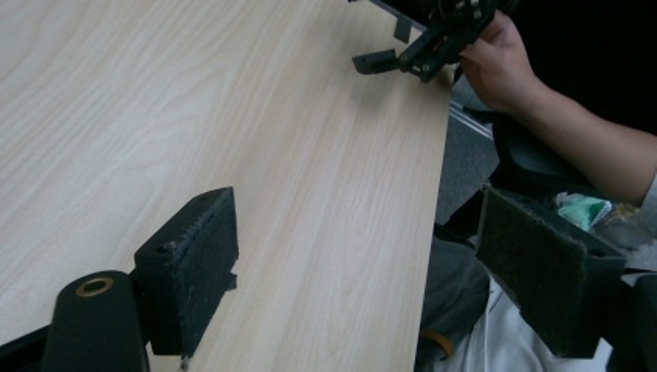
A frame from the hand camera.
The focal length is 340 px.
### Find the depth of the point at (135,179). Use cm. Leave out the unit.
23.6

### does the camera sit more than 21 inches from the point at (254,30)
no

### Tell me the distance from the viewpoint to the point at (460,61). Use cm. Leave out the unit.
38.4

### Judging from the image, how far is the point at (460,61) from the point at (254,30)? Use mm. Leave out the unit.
232

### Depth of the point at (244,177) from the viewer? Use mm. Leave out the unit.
268

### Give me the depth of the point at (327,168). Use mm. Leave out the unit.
303

